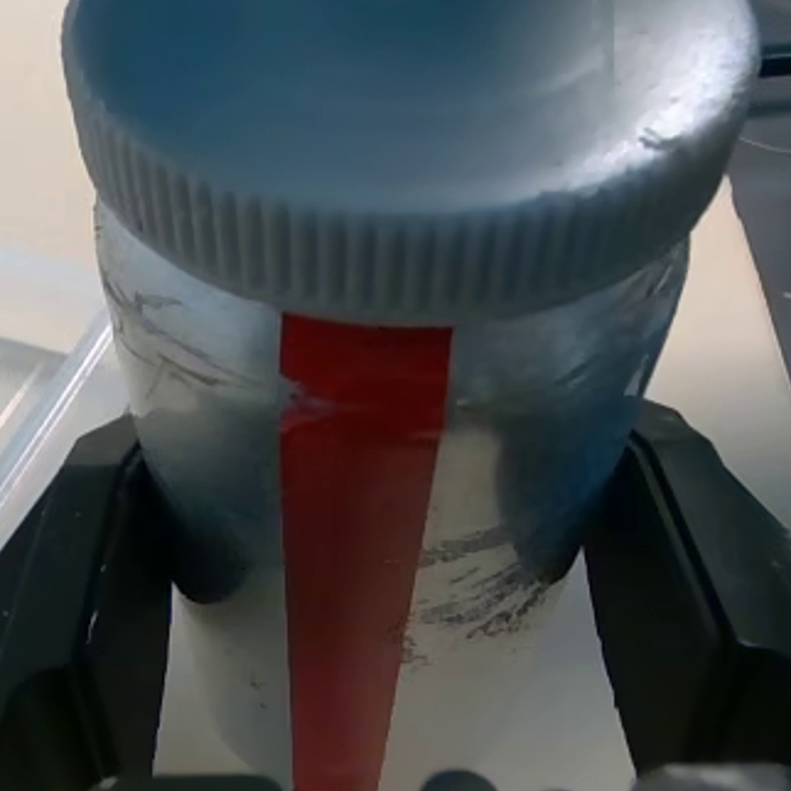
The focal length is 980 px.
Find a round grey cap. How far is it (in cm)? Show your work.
Pixel: (423, 87)
Opposite edges: (70, 88), (748, 88)
Span in the image = 748 - 70 = 678 px
True span: about 4.7 cm
Distance = focal length * true span / span in the image = 980 * 4.7 / 678 = 6.8 cm
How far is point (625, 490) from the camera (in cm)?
10.1
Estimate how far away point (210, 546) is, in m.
0.10
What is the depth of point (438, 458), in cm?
7.7
